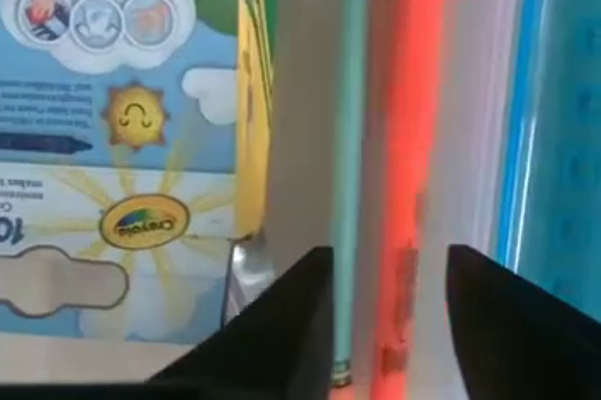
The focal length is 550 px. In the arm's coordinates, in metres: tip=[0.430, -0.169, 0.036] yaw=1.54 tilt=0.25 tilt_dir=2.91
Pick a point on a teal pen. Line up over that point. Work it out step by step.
Teal pen: at (350, 90)
Where the gripper would land: (379, 232)
Error right in the picture ~ -0.008 m
Error up in the picture ~ 0.036 m
Picture right, in the arm's axes = (cos(yaw), sin(yaw)) = (cos(1.54), sin(1.54)) = (0.031, 1.000)
Picture up, in the arm's axes = (-sin(yaw), cos(yaw)) = (-1.000, 0.031)
Move = error right * picture right + error up * picture up = -0.008 * (0.031, 1.000) + 0.036 * (-1.000, 0.031) = (-0.036, -0.007) m
New position = tip + move = (0.430, -0.169) + (-0.036, -0.007) = (0.394, -0.176) m
Distance to move = sqrt((-0.036)**2 + (-0.007)**2) = 0.037 m
Lined up to begin with (within 0.02 m)? 0.037 >= 0.02, so no
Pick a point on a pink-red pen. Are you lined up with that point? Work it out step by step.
Pink-red pen: at (411, 122)
Where the gripper would land: (379, 232)
Error right in the picture ~ 0.007 m
Error up in the picture ~ 0.028 m
Picture right, in the arm's axes = (cos(yaw), sin(yaw)) = (cos(1.54), sin(1.54)) = (0.031, 1.000)
Picture up, in the arm's axes = (-sin(yaw), cos(yaw)) = (-1.000, 0.031)
Move = error right * picture right + error up * picture up = 0.007 * (0.031, 1.000) + 0.028 * (-1.000, 0.031) = (-0.028, 0.008) m
New position = tip + move = (0.430, -0.169) + (-0.028, 0.008) = (0.402, -0.161) m
Distance to move = sqrt((-0.028)**2 + 0.008**2) = 0.029 m
Lined up (within 0.02 m)? 0.029 >= 0.02, so no
